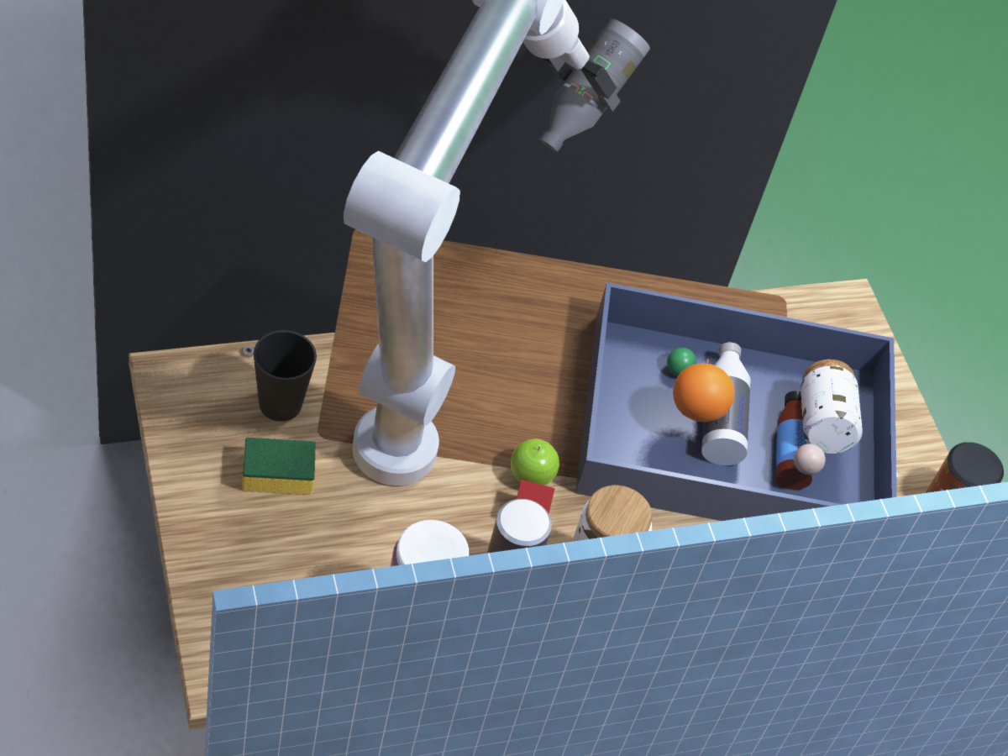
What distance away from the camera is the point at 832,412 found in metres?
2.336

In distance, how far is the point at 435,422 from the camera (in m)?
2.386

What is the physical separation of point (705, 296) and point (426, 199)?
87.0 cm

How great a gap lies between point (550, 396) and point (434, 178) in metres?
0.664

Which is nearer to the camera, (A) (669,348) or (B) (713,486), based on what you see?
(B) (713,486)

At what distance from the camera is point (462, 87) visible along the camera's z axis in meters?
1.954

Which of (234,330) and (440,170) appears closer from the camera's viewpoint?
(440,170)

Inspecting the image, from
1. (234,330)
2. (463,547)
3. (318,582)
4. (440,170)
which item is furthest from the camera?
(234,330)

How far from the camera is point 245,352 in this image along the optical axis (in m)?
2.400

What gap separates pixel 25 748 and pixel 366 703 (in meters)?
1.155

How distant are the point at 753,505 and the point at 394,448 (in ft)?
1.509

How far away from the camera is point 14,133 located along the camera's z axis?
11.511ft

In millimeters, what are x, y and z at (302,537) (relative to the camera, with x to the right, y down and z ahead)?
(-247, 195, 2249)

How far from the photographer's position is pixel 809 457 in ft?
7.659

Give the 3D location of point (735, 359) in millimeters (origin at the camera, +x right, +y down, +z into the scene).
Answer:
(311, -24, 2460)

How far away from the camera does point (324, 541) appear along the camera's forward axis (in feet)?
7.383

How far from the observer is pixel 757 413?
8.112 feet

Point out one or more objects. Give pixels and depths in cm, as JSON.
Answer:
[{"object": "bottle", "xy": [790, 443], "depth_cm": 239.2}]
